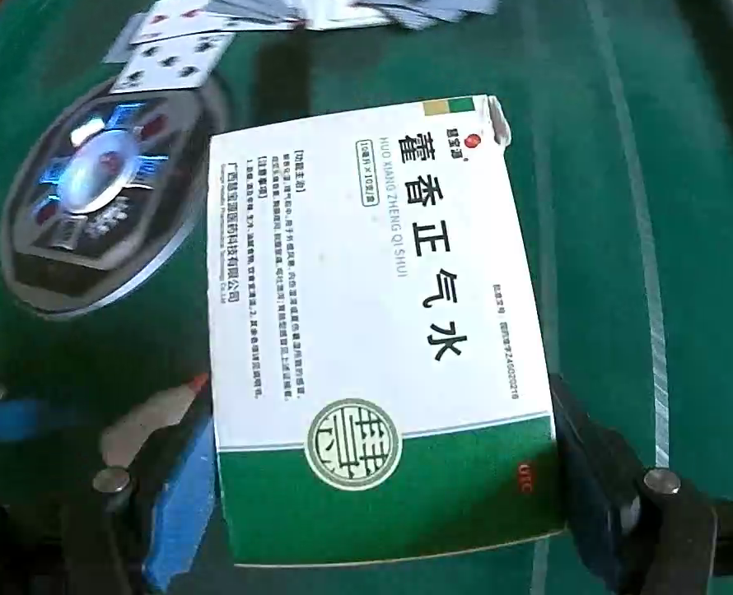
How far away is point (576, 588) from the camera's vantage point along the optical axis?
0.155 metres

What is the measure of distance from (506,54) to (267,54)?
0.151 meters

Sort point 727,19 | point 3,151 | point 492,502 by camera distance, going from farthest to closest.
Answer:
point 3,151 > point 727,19 > point 492,502

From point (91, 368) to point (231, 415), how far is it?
178mm

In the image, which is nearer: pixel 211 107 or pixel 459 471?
pixel 459 471

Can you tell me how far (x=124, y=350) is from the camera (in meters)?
0.235

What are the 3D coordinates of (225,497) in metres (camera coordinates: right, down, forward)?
(-0.029, 0.042, 0.097)

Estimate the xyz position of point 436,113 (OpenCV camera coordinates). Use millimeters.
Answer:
(16, -42, 110)

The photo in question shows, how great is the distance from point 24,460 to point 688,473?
317mm

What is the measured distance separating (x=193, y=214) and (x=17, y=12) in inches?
20.83

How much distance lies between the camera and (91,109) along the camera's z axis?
1.042ft

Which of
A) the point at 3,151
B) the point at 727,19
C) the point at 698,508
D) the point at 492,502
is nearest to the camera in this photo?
the point at 698,508

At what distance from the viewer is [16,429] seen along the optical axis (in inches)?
6.72

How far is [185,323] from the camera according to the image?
23.3cm

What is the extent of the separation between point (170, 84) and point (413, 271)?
28.4cm

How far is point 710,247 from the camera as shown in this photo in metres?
0.189

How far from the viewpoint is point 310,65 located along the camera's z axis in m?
0.282

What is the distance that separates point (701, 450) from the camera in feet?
0.530

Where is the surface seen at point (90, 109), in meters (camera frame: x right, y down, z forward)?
(-0.208, -0.134, 0.320)

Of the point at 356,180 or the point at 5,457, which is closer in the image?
the point at 356,180

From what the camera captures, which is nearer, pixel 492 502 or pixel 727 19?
pixel 492 502

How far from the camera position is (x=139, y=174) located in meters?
0.277

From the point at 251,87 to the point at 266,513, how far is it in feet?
0.853
